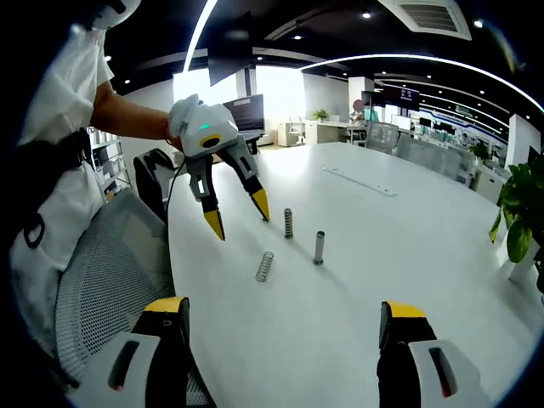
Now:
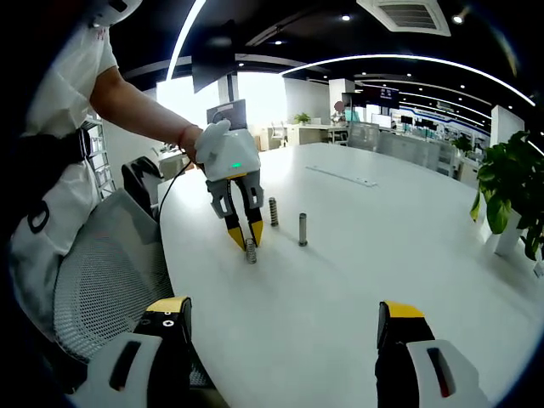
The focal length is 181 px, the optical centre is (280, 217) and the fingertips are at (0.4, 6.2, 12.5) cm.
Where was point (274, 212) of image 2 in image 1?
[289, 225]
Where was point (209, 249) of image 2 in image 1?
[216, 255]
